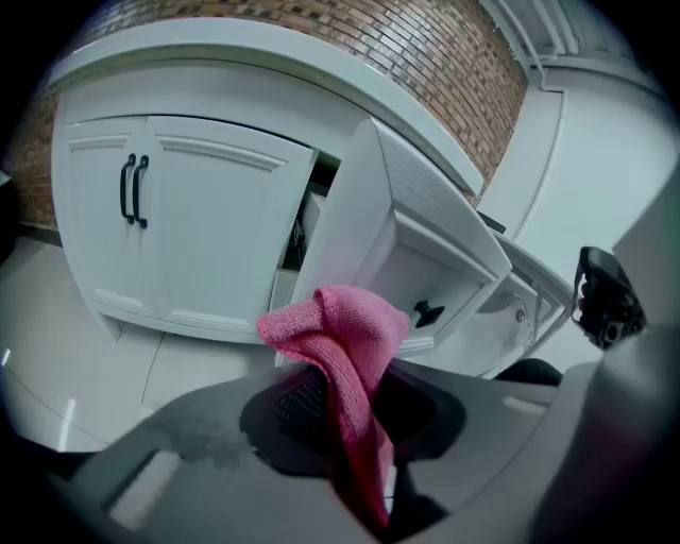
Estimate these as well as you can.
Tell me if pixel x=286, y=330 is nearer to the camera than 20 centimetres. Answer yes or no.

yes

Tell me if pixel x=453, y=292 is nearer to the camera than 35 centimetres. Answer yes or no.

yes

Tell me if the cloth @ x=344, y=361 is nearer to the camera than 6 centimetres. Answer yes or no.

no

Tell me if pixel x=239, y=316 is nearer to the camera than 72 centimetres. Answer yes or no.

yes

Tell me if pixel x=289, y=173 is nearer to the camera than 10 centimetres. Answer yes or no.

no

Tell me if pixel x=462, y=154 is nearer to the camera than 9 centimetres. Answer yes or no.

no

